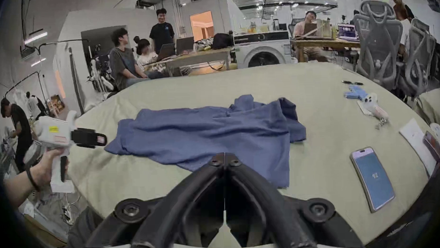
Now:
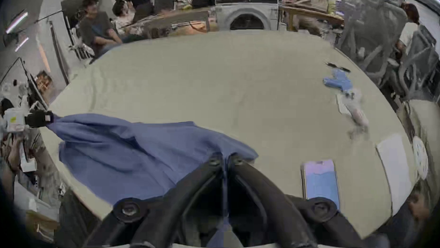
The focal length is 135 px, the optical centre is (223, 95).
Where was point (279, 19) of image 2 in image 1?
[291, 54]
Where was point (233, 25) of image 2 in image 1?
[251, 63]
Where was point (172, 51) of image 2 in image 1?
[202, 85]
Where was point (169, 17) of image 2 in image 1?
[190, 57]
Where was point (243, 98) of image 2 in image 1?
hidden
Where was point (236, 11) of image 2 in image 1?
[253, 49]
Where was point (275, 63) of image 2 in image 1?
[301, 88]
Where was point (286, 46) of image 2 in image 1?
[305, 74]
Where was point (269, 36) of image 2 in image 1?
[287, 67]
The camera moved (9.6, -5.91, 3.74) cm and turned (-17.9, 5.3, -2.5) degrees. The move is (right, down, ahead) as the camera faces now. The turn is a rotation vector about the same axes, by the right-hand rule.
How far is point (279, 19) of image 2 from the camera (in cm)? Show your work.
In image 1: (291, 54)
Lens distortion: too large to triangulate
Depth by eye ≈ 111.2 cm
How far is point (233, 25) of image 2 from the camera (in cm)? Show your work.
In image 1: (251, 63)
Lens distortion: too large to triangulate
Depth by eye ≈ 123.0 cm
